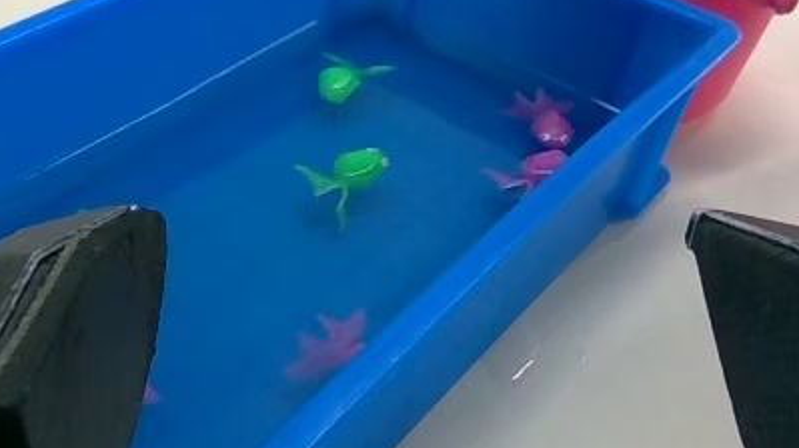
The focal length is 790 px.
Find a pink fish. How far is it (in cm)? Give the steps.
Pixel: (323, 357)
Endpoints: (293, 380), (361, 312)
Size in pixels = √((361 - 293)² + (380 - 312)²) = 96 px
True size ≈ 3.4 cm
Depth = focal length · true size / size in pixels = 790 · 3.4 / 96 = 28.0 cm
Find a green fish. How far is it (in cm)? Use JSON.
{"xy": [357, 167], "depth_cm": 30.7}
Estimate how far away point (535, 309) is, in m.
0.285
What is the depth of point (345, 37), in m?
0.385
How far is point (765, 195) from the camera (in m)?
0.344
